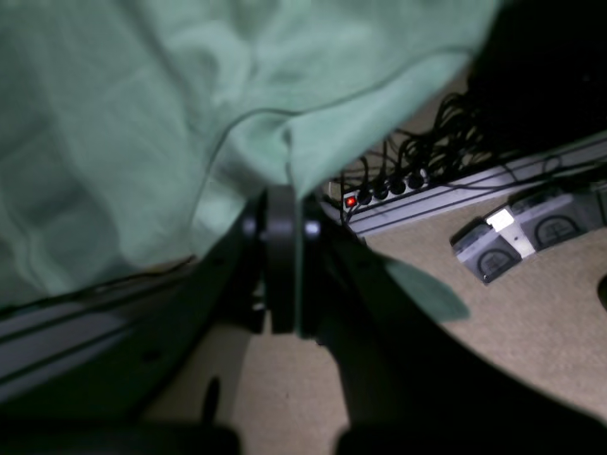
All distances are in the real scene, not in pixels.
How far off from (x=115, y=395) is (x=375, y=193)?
0.831 meters

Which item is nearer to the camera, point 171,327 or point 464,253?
point 171,327

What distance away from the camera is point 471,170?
29.86 inches

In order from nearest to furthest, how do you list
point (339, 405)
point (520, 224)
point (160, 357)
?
point (160, 357) → point (520, 224) → point (339, 405)

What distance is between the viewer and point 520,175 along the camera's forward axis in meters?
0.711

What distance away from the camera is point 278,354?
1.124 m

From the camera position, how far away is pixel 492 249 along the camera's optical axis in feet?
2.506

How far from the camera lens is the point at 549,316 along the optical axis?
2.491 ft

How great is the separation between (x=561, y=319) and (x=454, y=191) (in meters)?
0.348

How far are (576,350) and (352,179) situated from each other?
1.971 feet

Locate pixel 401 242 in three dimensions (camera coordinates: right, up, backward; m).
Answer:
(0.242, -0.039, -0.874)

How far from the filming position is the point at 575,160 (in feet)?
2.198

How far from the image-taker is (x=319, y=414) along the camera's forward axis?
3.522 ft

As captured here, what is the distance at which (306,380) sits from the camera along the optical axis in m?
1.085

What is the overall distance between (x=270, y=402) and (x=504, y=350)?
0.732m

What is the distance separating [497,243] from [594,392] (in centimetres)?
36.4

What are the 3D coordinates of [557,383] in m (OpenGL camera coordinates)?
(0.549, -0.337, -0.764)

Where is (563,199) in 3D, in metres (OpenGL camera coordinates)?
(0.509, 0.055, -0.696)

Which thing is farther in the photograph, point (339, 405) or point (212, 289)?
point (339, 405)

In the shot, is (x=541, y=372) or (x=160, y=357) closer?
(x=160, y=357)

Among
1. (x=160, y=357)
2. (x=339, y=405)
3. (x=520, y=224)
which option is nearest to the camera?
(x=160, y=357)

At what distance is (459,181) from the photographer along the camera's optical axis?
29.99 inches

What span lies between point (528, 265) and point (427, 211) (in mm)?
240
